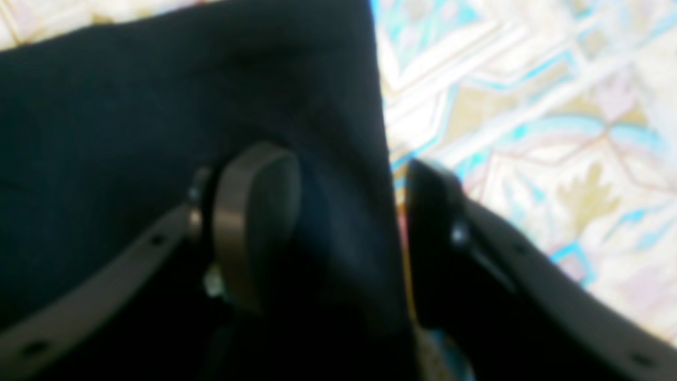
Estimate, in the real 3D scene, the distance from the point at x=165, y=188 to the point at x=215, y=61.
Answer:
1.6 inches
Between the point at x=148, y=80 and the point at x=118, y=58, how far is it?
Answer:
0.5 inches
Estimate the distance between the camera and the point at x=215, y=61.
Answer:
4.6 inches
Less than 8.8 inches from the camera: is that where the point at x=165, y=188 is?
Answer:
yes
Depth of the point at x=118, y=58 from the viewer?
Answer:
4.8 inches
